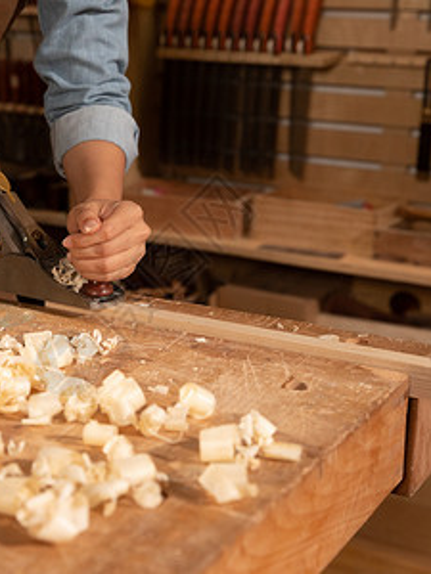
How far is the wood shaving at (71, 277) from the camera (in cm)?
127.5
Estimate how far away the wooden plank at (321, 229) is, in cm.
263.9
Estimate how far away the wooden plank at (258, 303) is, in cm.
272.1
